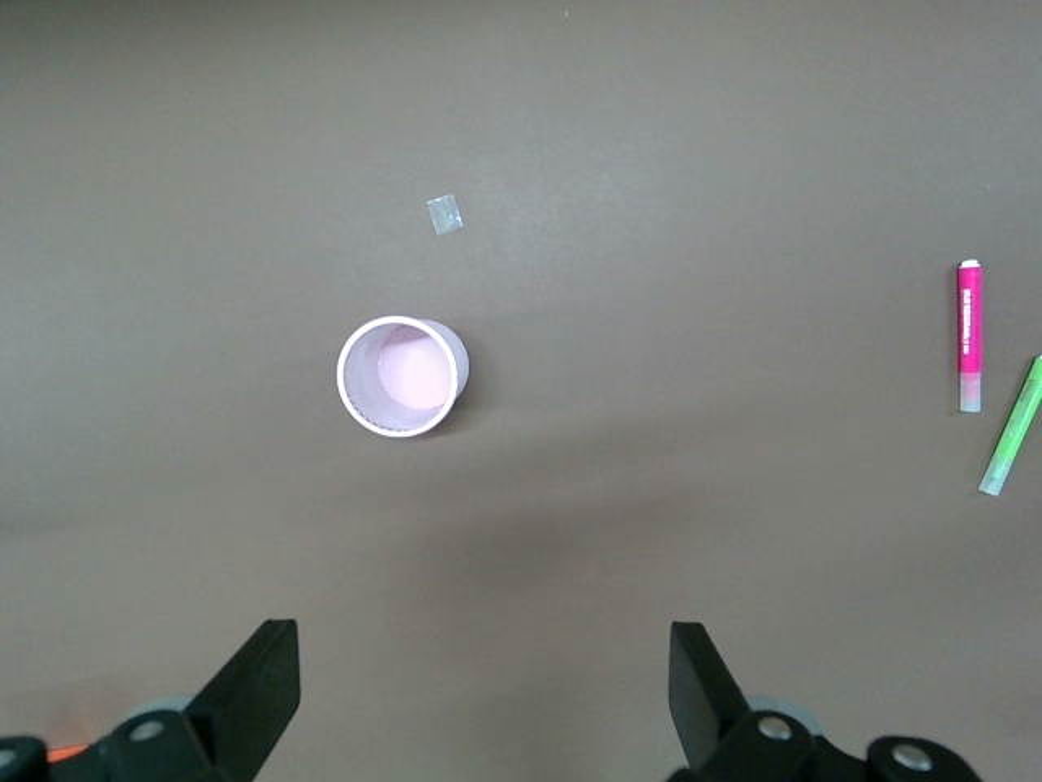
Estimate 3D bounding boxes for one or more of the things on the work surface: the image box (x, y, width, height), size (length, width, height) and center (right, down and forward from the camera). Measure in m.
1. white cup: [337, 316, 132, 122]; [0.093, 0.088, 0.098]; [-0.088, -0.014, 0.512] m

